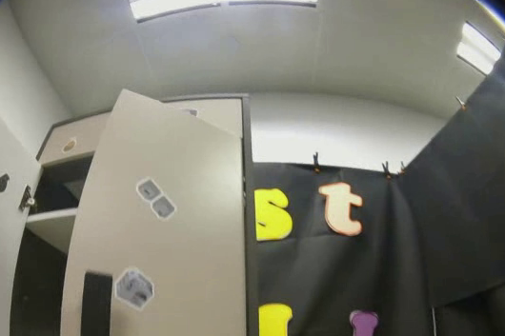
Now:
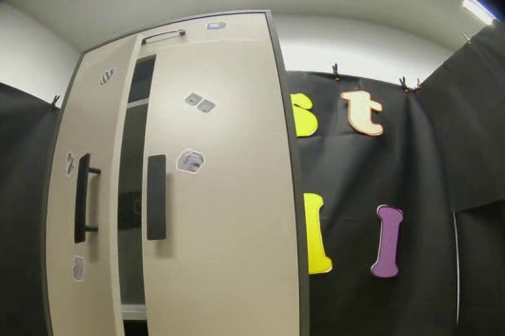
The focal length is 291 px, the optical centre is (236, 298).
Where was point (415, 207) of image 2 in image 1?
[392, 310]
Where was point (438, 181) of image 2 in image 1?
[418, 276]
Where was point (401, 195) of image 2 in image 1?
[377, 298]
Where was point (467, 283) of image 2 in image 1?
out of view
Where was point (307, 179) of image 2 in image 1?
[271, 288]
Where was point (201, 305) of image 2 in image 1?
out of view
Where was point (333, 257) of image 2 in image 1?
out of view
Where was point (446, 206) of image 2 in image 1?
[425, 303]
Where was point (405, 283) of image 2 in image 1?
out of view
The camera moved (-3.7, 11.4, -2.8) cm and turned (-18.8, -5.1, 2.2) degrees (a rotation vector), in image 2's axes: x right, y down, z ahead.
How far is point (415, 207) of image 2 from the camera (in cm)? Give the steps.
In image 1: (392, 310)
Lens distortion: too large to triangulate
Depth by eye ≈ 82.4 cm
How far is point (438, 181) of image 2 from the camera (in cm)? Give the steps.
In image 1: (418, 276)
Lens distortion: too large to triangulate
Depth by eye ≈ 77.9 cm
